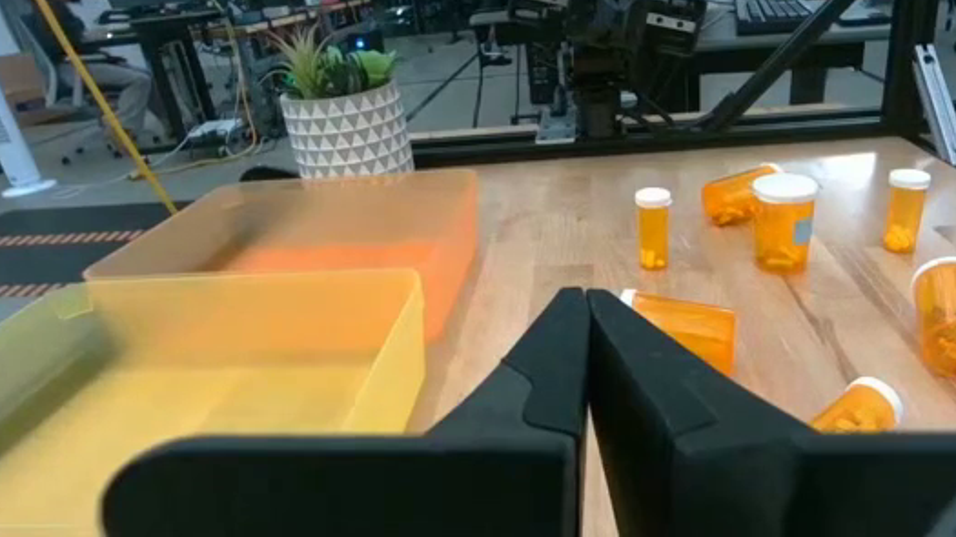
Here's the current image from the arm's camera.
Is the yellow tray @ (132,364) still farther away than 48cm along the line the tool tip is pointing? no
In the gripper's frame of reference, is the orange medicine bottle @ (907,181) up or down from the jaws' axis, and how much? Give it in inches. Move the gripper 2.7in down.
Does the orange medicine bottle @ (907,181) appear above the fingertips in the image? Yes.
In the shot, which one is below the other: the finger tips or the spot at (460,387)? The spot at (460,387) appears below the finger tips in the shot.
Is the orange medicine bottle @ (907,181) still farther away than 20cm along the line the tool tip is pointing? yes
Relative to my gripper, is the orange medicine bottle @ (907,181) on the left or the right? Right.
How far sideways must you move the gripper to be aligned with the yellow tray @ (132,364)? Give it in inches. It comes to 11.4in left.
